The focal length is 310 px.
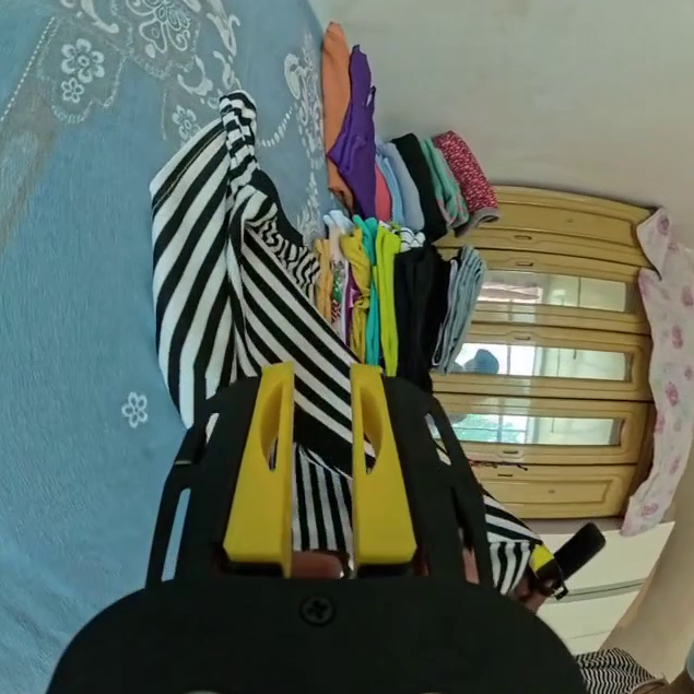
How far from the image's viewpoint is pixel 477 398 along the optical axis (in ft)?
7.28

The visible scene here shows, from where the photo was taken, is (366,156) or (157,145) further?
(366,156)

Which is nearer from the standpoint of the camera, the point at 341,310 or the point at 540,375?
the point at 341,310

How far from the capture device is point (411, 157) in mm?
1384

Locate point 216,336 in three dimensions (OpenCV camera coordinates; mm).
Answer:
(-134, -13, 300)

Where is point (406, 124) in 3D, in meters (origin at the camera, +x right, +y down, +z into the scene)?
(0.330, -1.172, 1.384)

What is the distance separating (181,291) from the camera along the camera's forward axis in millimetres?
271

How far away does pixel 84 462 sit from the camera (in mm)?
176

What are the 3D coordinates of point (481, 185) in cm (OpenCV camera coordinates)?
(69.3, -82.9, 139.1)

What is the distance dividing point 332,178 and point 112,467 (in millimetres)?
897

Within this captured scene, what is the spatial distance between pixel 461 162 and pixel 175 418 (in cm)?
172.7

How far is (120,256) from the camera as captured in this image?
22.1 centimetres

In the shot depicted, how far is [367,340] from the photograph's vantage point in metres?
0.80

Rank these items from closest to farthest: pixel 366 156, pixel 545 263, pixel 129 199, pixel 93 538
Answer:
pixel 93 538, pixel 129 199, pixel 366 156, pixel 545 263

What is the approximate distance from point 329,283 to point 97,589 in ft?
2.42

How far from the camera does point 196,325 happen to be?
0.28 metres

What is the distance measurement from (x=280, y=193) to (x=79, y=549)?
62.0 cm

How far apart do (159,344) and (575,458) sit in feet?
9.50

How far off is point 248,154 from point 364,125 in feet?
2.40

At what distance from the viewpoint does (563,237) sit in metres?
1.94

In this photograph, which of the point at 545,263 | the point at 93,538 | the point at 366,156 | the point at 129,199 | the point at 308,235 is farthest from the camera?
the point at 545,263

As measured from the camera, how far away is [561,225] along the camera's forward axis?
1.94 m

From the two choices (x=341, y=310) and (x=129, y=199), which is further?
(x=341, y=310)
